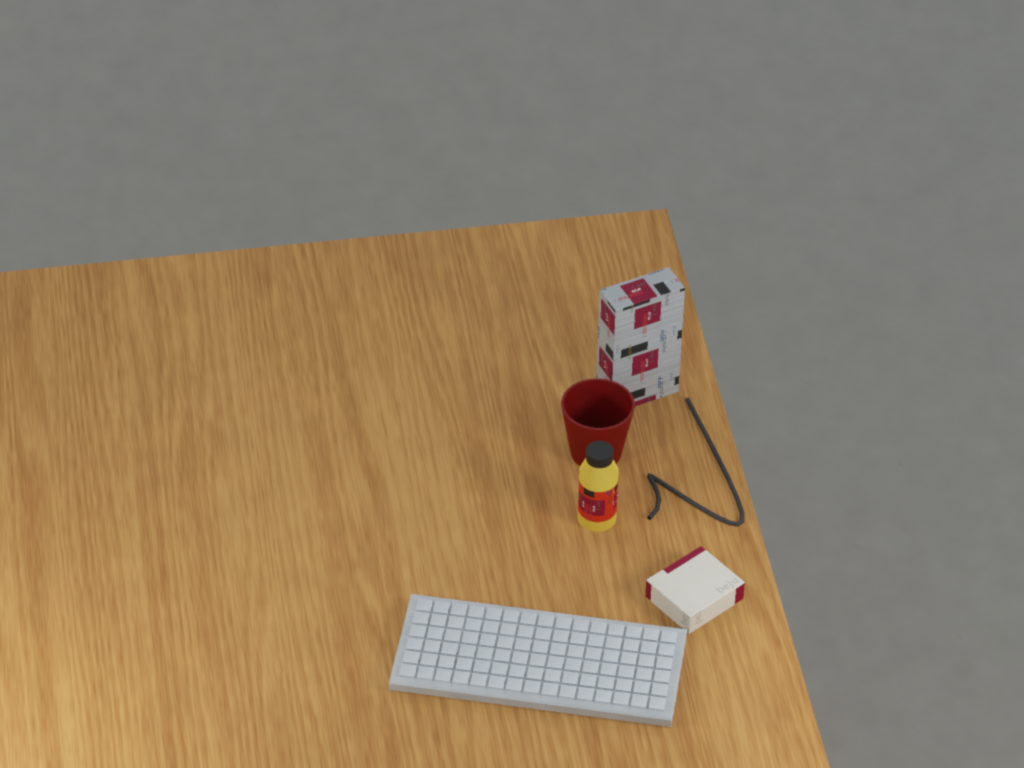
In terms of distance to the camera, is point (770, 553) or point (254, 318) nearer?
point (254, 318)

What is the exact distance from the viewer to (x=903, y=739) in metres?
4.456

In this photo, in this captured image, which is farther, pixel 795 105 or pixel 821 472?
pixel 795 105

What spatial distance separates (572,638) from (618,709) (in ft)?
0.353

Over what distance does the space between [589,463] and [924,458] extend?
4.150 feet

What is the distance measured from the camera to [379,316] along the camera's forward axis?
3987 mm

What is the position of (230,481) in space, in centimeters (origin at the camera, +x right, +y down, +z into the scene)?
(-31.6, 11.0, 378.6)

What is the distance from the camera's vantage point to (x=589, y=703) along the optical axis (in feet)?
11.602

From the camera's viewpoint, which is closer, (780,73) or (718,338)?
(718,338)

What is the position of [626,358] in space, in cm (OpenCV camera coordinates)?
(13.0, -2.9, 381.8)

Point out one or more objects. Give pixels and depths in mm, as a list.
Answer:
- box (694, 589): 3637 mm
- keyboard (539, 660): 3575 mm

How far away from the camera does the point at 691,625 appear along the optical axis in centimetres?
362.0

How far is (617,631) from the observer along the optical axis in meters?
3.606

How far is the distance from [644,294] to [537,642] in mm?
435

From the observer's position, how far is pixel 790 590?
464.7 cm

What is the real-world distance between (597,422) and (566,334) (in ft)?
0.564

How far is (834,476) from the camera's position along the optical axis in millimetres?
4808

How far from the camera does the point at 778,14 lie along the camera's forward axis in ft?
18.327
